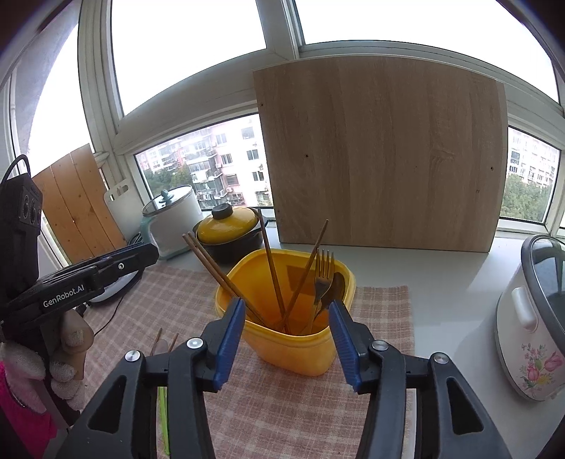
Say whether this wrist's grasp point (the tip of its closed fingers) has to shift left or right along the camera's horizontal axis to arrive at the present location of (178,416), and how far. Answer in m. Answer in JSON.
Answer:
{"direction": "left", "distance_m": 0.031}

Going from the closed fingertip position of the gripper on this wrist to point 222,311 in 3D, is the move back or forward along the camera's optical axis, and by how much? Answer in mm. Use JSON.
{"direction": "forward", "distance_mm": 85}

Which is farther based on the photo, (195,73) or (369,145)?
(195,73)

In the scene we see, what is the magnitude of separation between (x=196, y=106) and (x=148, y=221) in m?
0.32

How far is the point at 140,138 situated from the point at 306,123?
553 millimetres

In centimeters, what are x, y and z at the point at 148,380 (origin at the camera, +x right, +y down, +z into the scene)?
(-5.3, 5.2, 6.0)

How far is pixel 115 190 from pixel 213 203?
1.349 feet

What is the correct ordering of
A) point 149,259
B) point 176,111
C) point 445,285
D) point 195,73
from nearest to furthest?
point 149,259
point 445,285
point 195,73
point 176,111

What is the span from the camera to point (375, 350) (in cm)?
7.3

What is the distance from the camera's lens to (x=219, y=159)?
1.994 feet

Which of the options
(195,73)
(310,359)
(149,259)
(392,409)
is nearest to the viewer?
(392,409)

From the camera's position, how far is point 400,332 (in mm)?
286

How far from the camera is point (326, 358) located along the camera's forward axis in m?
0.23

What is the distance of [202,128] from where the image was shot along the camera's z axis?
0.53 metres

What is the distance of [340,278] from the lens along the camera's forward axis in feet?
0.81

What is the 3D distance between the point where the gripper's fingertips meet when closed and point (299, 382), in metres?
0.21

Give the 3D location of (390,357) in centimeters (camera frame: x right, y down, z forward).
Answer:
(4.0, 4.3, 6.8)

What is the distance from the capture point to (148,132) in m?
0.52

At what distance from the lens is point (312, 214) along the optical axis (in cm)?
47.6

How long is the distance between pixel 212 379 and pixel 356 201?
0.43 metres

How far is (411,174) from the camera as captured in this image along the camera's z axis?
0.36 meters

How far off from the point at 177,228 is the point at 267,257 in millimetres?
373

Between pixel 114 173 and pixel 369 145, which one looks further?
pixel 114 173

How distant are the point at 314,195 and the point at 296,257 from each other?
219 millimetres

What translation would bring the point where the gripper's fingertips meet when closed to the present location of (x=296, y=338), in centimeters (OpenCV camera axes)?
(0.9, 4.4, 4.7)

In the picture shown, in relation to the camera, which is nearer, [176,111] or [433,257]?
[433,257]

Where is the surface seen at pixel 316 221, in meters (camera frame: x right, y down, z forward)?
(0.072, -0.055, 0.481)
